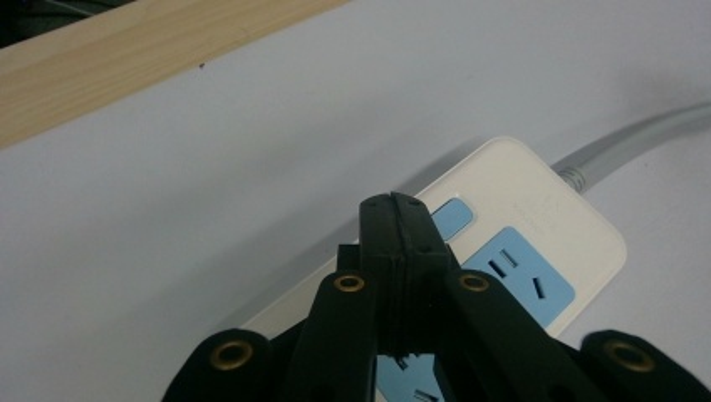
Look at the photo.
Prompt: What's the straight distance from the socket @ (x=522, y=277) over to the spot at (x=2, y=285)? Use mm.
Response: 213 mm.

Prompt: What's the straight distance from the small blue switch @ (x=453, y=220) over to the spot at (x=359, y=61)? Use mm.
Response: 115 mm.

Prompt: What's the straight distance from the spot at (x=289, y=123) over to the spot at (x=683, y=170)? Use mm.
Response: 205 mm.

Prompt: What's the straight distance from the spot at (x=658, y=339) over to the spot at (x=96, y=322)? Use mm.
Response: 237 mm.

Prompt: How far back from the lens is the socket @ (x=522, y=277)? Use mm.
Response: 133 mm.

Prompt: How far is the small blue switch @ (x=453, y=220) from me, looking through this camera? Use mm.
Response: 140 mm.

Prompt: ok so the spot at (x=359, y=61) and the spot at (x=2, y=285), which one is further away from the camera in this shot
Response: The spot at (x=359, y=61).

